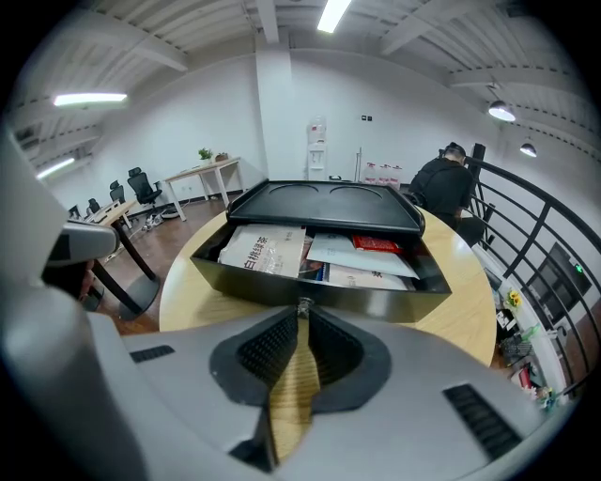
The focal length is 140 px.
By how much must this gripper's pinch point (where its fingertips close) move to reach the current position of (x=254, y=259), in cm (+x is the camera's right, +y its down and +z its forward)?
(-4.2, -3.0, 3.6)

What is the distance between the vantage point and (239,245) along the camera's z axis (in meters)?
0.151

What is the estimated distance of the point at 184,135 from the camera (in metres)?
1.871

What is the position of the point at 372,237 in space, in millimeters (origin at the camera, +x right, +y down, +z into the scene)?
(85, -1, 161)

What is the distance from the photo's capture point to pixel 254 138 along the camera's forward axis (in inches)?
83.09

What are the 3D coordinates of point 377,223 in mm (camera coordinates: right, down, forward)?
(84, -16, 147)

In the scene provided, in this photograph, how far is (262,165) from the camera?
241.3 cm

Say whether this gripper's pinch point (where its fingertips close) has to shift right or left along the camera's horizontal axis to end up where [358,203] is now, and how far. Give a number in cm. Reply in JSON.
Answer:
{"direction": "right", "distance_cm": 8.1}

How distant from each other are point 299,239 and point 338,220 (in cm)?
4.8

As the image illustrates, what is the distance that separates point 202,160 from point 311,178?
1901mm

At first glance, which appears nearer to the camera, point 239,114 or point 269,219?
point 269,219

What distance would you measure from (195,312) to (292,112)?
2.640 meters

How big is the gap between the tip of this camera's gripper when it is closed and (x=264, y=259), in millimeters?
56

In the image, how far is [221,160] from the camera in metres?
2.156

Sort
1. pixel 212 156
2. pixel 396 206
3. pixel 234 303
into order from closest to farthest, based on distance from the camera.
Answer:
pixel 234 303 < pixel 396 206 < pixel 212 156

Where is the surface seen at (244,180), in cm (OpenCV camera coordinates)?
(-111.1, -110.8, 254.7)

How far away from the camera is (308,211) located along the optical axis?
0.542ft

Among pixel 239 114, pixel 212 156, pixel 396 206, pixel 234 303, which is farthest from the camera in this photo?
pixel 212 156

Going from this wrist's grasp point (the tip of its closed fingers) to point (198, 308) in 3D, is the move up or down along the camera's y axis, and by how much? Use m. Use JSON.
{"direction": "down", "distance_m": 0.028}

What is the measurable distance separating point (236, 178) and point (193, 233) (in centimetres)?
140.0

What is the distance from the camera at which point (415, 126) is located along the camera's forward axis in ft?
6.208

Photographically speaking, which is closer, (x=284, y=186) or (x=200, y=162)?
(x=284, y=186)

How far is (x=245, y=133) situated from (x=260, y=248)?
9.137 feet

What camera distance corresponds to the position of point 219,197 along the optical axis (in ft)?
8.674

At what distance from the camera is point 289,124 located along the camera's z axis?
190.2cm

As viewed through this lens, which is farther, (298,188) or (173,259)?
(173,259)

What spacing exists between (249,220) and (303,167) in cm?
257.0
